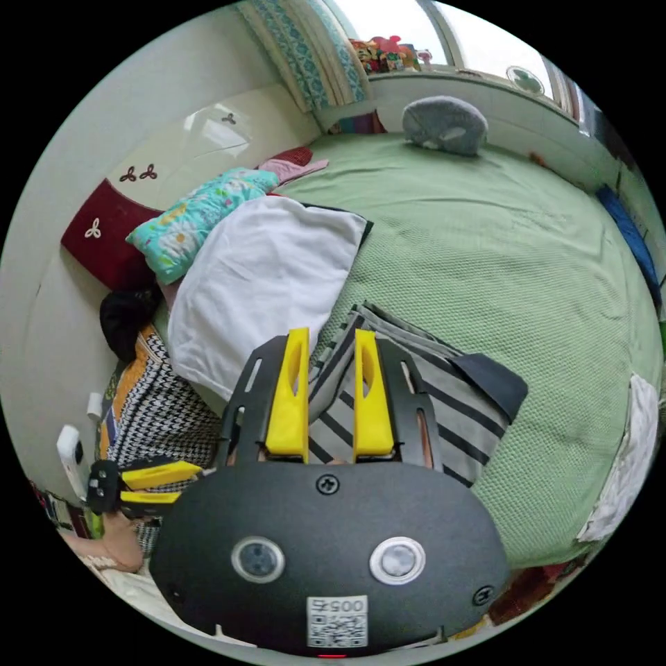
Give me the depth of the spot at pixel (272,178). Answer in centimetres. -> 57.2
Given the spot at pixel (422,399) and the spot at pixel (186,207), return the one closer to the camera. -> spot at pixel (422,399)
Determine whether the spot at (263,277) is located at a distance greater than 20 cm from the camera. (yes/no) -> Yes
What's the camera depth reading for the spot at pixel (445,241)? Answer in centimetres. -> 32.2
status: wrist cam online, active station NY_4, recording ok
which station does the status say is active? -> NY_4
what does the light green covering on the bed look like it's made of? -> textured fabric
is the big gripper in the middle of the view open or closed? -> open
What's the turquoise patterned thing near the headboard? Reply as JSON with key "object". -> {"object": "pillow"}
